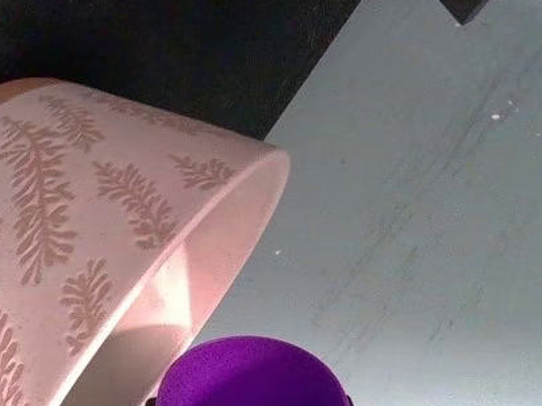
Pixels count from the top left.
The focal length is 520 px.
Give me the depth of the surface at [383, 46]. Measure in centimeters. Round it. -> Roughly 78 centimeters.
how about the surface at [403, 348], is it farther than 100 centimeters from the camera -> Nope
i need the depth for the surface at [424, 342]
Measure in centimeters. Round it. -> The depth is 72 centimeters.
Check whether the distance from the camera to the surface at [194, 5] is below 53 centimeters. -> Yep
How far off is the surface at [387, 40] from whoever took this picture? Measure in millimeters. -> Somewhere near 780 millimeters.
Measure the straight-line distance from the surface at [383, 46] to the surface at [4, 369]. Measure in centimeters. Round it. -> About 76 centimeters apart.
